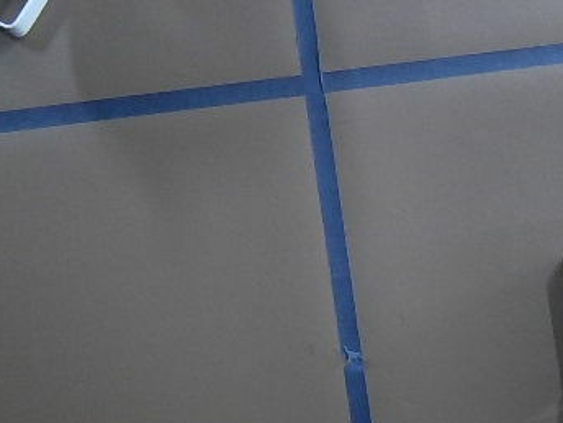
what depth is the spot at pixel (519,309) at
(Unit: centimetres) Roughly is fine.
In this image, the depth of the spot at pixel (519,309) is roughly 36 cm.

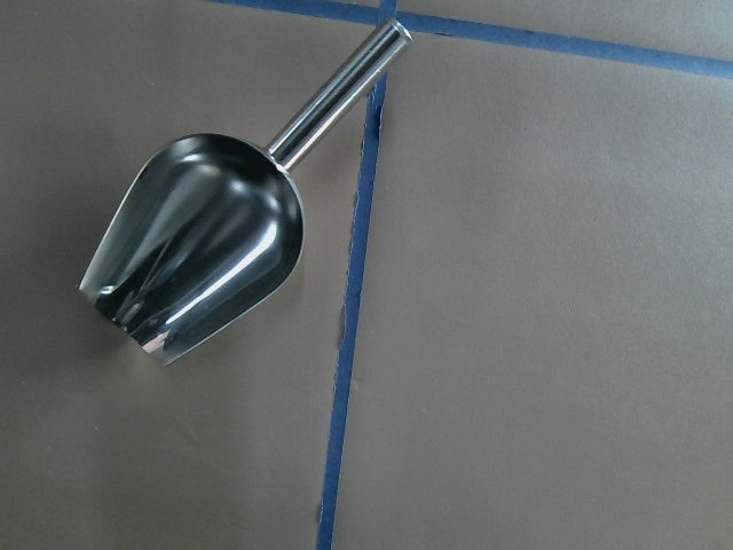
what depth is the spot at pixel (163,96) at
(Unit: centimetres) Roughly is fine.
In this image, the depth of the spot at pixel (163,96) is roughly 32 cm.

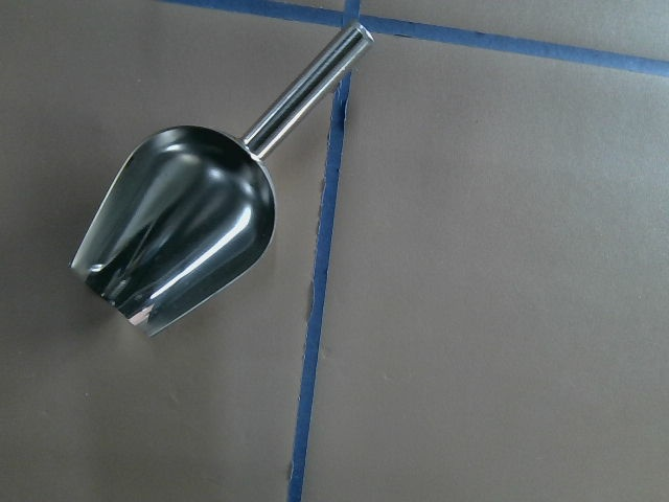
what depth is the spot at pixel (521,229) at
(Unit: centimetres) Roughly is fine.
In this image, the depth of the spot at pixel (521,229) is roughly 35 cm.

